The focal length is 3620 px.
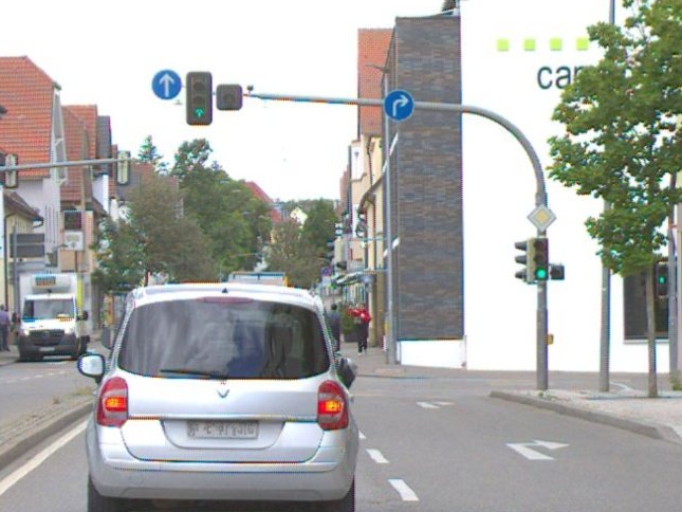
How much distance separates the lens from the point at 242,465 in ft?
69.7

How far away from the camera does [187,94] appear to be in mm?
68989

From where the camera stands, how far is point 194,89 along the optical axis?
69428mm

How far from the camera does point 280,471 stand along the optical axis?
21242mm

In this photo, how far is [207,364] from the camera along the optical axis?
70.1 feet
